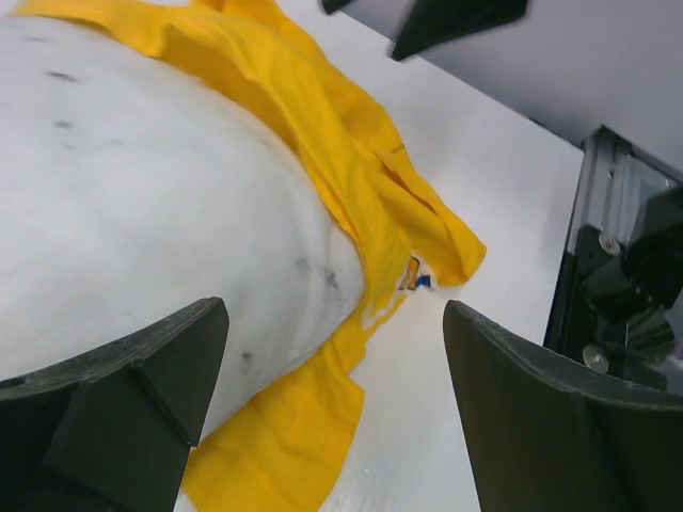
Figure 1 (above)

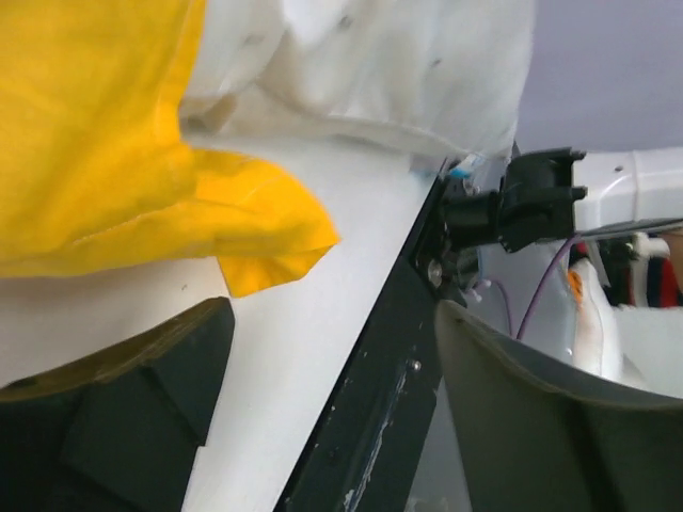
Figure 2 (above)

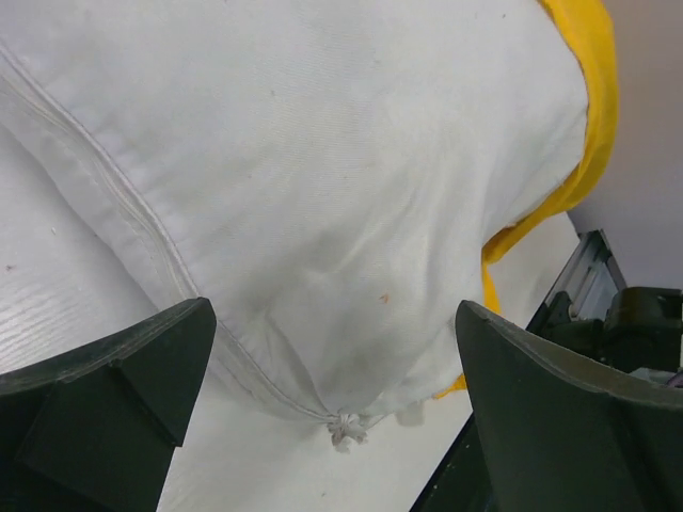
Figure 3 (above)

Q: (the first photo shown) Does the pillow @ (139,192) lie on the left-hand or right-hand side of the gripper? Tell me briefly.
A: left
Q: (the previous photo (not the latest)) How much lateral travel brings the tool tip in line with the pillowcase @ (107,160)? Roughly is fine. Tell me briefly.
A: 7 centimeters left, roughly.
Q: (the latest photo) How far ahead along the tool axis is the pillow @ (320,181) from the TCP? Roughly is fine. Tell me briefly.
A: Estimated 5 centimeters.
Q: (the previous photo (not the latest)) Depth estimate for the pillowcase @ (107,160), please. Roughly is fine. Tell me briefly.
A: Somewhere near 13 centimeters.
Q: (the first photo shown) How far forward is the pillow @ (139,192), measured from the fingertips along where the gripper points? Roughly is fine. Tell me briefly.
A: It's 6 centimeters.
